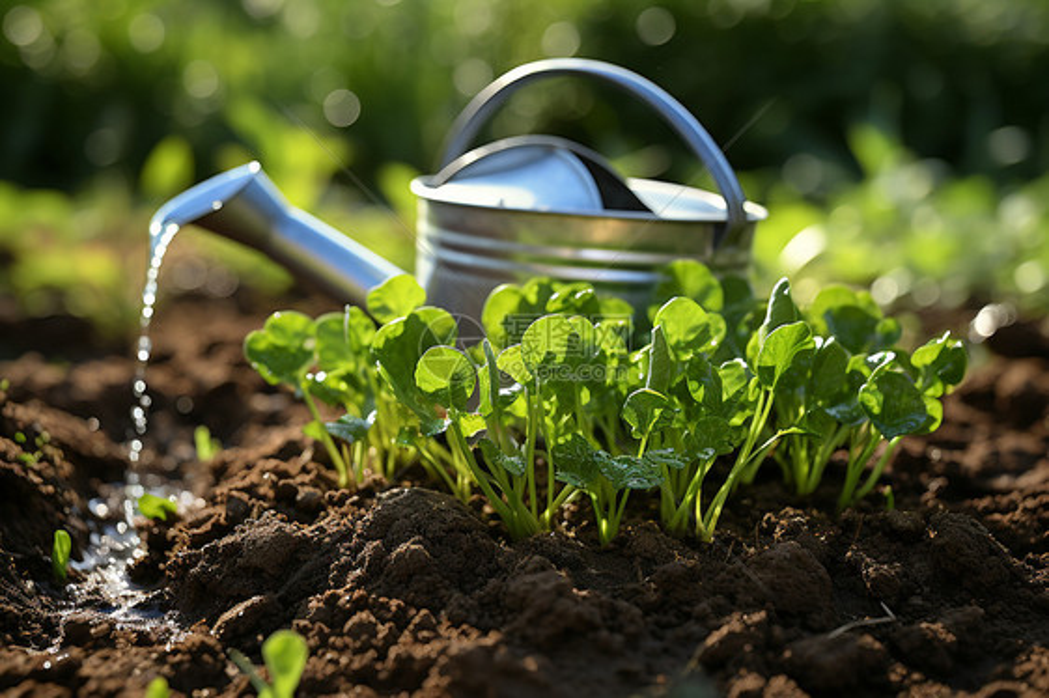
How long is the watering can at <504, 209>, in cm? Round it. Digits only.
35
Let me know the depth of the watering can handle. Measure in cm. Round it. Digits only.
87
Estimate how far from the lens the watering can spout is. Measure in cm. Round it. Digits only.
92
